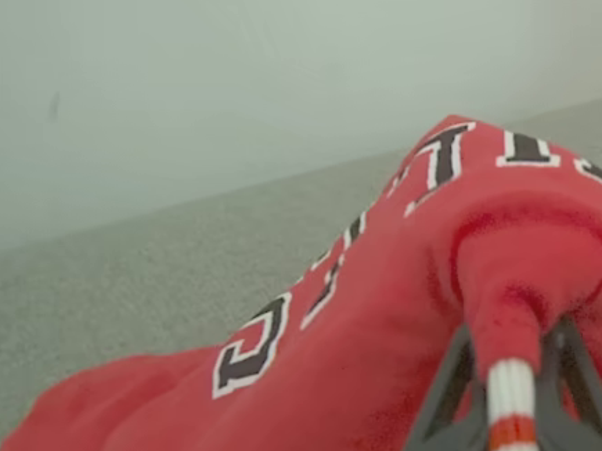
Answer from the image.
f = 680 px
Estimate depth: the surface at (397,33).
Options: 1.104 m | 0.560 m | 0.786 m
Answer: 0.560 m
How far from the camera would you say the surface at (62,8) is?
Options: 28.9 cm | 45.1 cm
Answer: 45.1 cm
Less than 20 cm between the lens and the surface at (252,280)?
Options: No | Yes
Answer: No
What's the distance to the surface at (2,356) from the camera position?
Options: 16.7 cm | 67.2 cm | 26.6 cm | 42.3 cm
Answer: 26.6 cm
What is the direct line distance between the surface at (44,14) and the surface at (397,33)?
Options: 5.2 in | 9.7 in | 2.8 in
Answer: 9.7 in
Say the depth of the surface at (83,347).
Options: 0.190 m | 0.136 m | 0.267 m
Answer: 0.267 m
